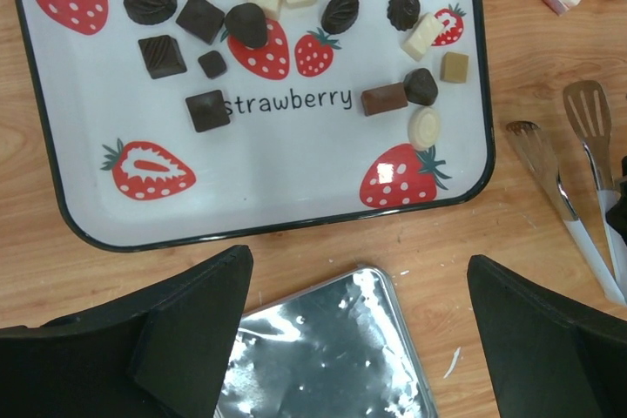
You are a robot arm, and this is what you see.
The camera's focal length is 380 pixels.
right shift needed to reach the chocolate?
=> no
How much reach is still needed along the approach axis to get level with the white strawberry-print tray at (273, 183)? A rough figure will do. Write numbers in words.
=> fourteen centimetres
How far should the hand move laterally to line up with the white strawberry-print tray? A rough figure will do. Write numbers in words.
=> eight centimetres left
